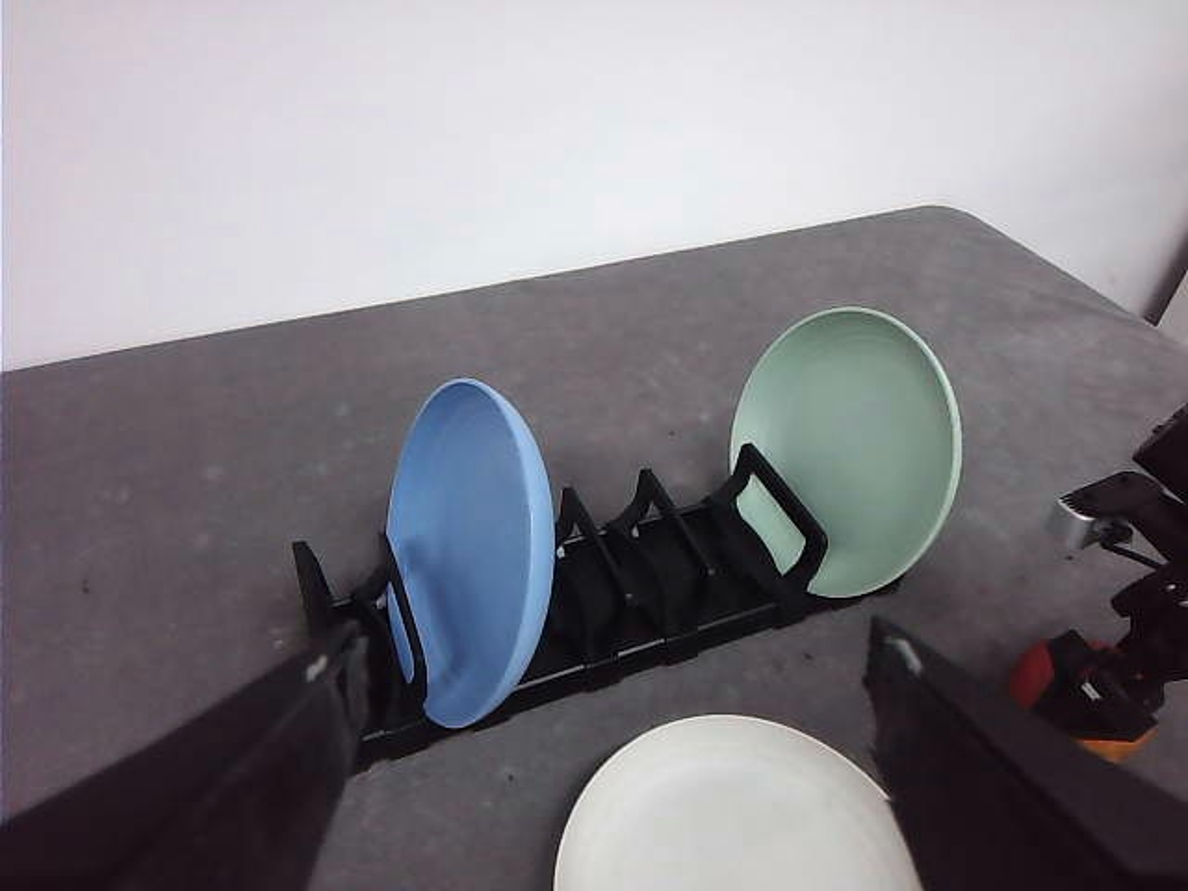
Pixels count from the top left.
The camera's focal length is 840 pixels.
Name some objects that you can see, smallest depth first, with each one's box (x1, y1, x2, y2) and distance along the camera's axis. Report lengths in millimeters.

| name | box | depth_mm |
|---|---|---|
| white plate | [555, 715, 921, 891] | 489 |
| blue plate | [386, 379, 555, 728] | 519 |
| black dish rack | [293, 444, 863, 770] | 579 |
| green plate | [731, 306, 962, 598] | 603 |

